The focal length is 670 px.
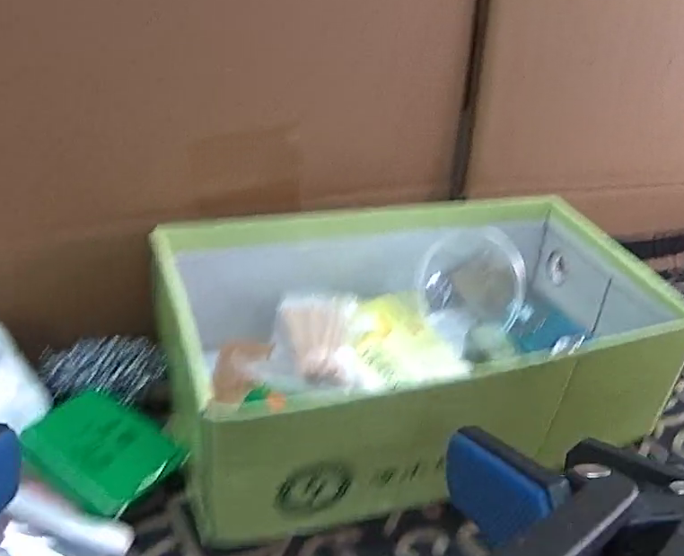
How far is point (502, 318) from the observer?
15.86 inches

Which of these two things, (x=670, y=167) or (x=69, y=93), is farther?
(x=670, y=167)

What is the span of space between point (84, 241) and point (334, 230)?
15.2 cm

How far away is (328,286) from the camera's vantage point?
0.432 metres

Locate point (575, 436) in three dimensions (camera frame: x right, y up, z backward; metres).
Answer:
(0.133, -0.087, -0.351)

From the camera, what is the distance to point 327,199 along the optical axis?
442 mm

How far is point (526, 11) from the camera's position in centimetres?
43.6

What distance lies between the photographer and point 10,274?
35.7cm

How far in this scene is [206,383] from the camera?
0.262 m

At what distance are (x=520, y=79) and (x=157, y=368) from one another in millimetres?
321

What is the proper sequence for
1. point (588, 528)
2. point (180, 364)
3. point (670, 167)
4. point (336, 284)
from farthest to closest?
point (670, 167) → point (336, 284) → point (180, 364) → point (588, 528)

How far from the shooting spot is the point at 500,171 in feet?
1.615

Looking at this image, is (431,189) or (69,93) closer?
(69,93)

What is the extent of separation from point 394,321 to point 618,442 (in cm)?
15.9

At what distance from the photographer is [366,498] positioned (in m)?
0.310

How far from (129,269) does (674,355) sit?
1.075 feet

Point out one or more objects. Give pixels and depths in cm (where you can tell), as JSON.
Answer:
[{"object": "open lime-green box", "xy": [406, 450], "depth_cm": 30.0}, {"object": "clear case", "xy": [51, 542]}, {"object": "green pack", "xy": [99, 450], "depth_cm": 30.0}, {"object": "steel scourer", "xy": [99, 368], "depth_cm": 35.1}, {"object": "clear round lid", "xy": [473, 262]}]

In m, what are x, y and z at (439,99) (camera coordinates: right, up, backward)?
(0.069, 0.122, -0.447)
